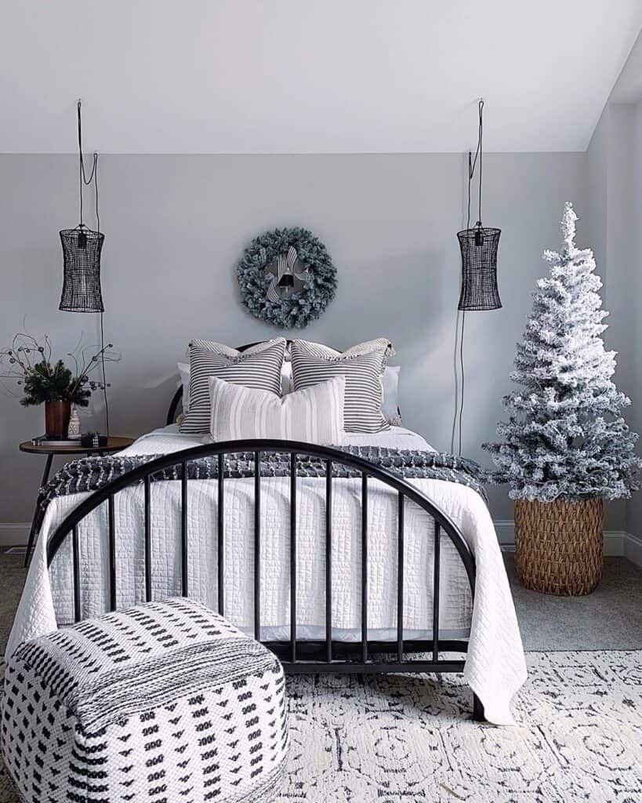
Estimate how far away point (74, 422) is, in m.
3.930
